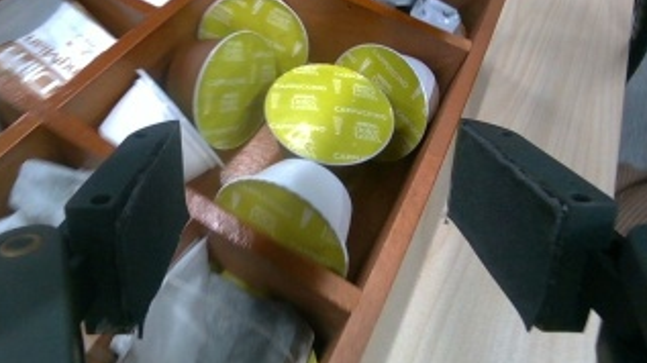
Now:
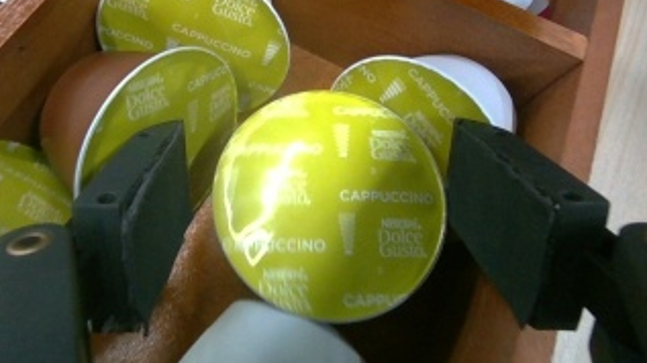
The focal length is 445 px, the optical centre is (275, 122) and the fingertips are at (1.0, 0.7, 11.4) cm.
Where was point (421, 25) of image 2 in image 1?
[384, 37]
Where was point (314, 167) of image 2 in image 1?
[320, 96]
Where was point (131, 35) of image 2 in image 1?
[217, 35]
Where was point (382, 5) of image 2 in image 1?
[361, 25]
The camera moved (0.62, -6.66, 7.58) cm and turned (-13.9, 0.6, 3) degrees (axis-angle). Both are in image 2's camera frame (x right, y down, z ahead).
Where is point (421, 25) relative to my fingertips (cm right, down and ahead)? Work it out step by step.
Same point in image 1: (384, 37)
Lens distortion: small
Without the rotation = (384, 37) rotated by (13.9, -0.6, -3) degrees = (380, -89)
Shift in y = -89 − 25 = -114 px
Pixels from centre = -89 − 122 = -211 px
Depth = (focal length × move down − pixels from centre × move ahead) / shift = (445 × (-6.66) − (-211) × 7.58) / (-114) = (-2963.7 − (-1599.38)) / (-114) = -1364.32 / (-114) = 12.0 cm
Right of the camera = (x − centre x) × depth / focal length = (421 − 275) × 12.0 / 445 = 3.9 cm
Down from the camera = (y − centre y) × depth / focal length = (25 − 122) × 12.0 / 445 = -2.6 cm
Offset = (right, down, depth) − fingertips = (3.9, -2.6, 12.0) − (1.0, 0.7, 11.4) = (2.9, -3.3, 0.6) cm
Is that point where the fingertips would close? no
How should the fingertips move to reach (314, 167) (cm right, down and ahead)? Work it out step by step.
Same point in image 1: (320, 96)
Lens distortion: small
Without the rotation = (320, 96) rotated by (13.9, -0.6, -3) degrees = (313, -18)
Shift in y = -18 − 167 = -185 px
Pixels from centre = -18 − 122 = -140 px
Depth = (focal length × move down − pixels from centre × move ahead) / shift = (445 × (-6.66) − (-140) × 7.58) / (-185) = (-2963.7 − (-1061.2)) / (-185) = -1902.5 / (-185) = 10.3 cm
Right of the camera = (x − centre x) × depth / focal length = (314 − 275) × 10.3 / 445 = 0.9 cm
Down from the camera = (y − centre y) × depth / focal length = (167 − 122) × 10.3 / 445 = 1.0 cm
Offset = (right, down, depth) − fingertips = (0.9, 1.0, 10.3) − (1.0, 0.7, 11.4) = (-0.1, 0.3, -1.1) cm
Is that point where the fingertips would close? yes
